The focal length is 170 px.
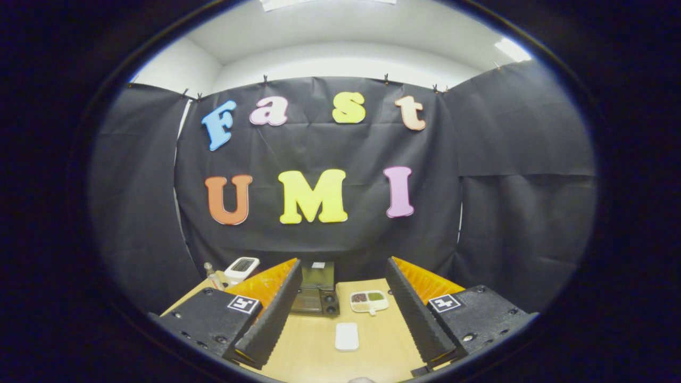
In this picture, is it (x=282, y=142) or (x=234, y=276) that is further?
(x=282, y=142)

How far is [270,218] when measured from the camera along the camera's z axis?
0.824m

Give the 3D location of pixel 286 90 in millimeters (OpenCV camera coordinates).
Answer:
(-367, -745, 827)

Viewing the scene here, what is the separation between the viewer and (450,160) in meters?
0.894

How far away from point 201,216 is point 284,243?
577 millimetres

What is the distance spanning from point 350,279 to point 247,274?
55.0cm

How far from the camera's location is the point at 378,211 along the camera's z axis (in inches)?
34.54

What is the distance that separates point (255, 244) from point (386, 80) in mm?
1425

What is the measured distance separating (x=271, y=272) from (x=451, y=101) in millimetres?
1331

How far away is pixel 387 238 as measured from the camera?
34.71 inches

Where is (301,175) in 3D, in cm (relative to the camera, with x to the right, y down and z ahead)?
(-22.3, -10.8, 85.6)

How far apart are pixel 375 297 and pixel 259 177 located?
0.880m

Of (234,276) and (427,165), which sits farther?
(427,165)

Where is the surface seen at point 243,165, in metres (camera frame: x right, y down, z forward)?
(-0.557, -0.183, 0.810)

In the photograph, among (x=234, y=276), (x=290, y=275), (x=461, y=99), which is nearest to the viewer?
(x=290, y=275)

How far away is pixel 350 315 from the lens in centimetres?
50.5

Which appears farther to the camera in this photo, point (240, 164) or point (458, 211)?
point (458, 211)

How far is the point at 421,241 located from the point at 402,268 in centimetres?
89.9

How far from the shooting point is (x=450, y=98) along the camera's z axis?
82.6cm

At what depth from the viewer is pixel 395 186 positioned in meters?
0.880

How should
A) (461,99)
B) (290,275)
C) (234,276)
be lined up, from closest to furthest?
1. (290,275)
2. (234,276)
3. (461,99)

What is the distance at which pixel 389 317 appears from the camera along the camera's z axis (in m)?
0.470

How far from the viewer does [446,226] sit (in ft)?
2.924
